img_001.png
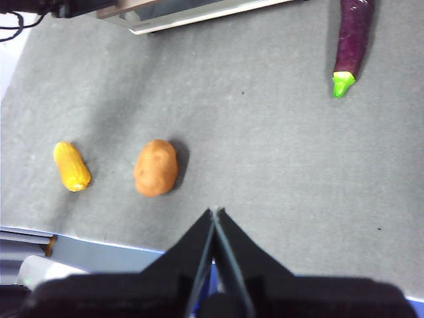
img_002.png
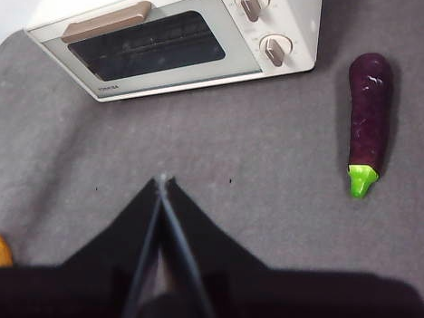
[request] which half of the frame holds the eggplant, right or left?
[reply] right
